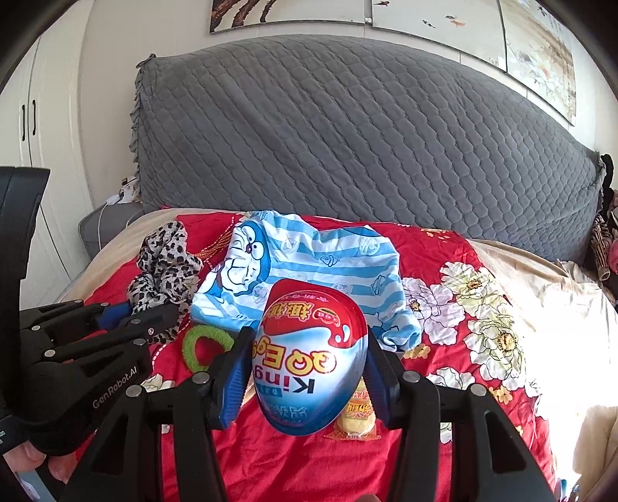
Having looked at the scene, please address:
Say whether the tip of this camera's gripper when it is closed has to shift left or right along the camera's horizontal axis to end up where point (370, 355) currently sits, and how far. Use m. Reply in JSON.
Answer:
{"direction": "right", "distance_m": 0.025}

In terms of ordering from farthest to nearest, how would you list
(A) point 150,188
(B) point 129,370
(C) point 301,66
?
(A) point 150,188 > (C) point 301,66 > (B) point 129,370

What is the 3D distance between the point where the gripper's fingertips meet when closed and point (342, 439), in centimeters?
16.6

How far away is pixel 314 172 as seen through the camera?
0.627 metres

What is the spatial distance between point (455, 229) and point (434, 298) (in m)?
0.405

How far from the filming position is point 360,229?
0.412 m

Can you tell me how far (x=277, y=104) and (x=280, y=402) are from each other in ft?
2.284

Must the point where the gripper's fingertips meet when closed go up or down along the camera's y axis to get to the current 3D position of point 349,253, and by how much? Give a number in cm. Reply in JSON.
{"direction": "up", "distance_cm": 6.7}

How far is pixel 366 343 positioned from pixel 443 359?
10.25 inches

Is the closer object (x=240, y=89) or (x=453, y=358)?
(x=453, y=358)

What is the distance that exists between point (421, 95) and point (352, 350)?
0.717 m

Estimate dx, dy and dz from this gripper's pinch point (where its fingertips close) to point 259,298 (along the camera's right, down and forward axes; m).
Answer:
(-0.080, 0.010, 0.257)

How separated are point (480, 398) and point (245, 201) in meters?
0.726

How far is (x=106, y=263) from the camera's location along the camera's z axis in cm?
43.5

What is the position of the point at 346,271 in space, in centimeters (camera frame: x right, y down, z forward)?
(7.3, 0.3, 44.1)

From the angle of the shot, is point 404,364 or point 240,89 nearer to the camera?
point 404,364

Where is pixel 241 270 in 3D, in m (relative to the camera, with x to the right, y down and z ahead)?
(-0.117, 0.000, 0.415)

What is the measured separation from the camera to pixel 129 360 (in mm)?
81

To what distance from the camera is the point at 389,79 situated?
0.470m

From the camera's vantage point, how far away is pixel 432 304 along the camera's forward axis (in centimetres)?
36.9

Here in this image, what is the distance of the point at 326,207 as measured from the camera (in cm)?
67.1

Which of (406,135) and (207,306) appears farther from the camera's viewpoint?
(406,135)

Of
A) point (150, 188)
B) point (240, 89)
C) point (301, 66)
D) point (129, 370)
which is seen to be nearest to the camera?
point (129, 370)

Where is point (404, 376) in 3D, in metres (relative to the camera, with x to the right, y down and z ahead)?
(0.035, 0.038, 0.073)

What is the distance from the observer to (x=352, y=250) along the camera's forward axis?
1.369 feet

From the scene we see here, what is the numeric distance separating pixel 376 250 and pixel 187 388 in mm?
390

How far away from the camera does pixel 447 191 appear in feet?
1.967
